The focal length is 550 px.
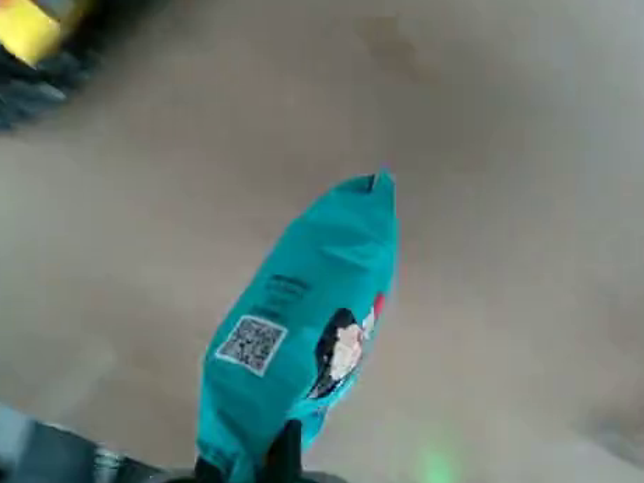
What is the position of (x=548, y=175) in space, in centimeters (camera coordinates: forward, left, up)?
(47.9, -19.2, 5.6)

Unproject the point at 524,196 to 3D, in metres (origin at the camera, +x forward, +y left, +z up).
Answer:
(0.495, -0.178, 0.039)

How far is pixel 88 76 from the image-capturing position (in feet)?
1.381

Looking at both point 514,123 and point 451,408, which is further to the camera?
point 451,408

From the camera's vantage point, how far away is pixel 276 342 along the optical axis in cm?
14.7

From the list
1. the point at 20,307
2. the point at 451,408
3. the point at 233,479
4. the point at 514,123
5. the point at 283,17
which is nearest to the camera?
the point at 233,479

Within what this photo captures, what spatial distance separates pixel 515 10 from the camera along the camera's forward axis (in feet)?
1.291

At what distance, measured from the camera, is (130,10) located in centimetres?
38.5

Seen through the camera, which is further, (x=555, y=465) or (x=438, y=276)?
(x=555, y=465)

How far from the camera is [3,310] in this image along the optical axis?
0.600 meters

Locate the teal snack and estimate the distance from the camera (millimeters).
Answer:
(304, 314), 153 millimeters

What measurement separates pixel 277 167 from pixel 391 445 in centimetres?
48.4

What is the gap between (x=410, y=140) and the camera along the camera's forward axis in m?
0.459

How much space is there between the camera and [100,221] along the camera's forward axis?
515 mm

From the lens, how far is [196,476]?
0.113 m

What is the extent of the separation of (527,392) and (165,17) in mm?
584

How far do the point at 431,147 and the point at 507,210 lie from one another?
100mm

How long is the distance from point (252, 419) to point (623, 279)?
52.9 cm
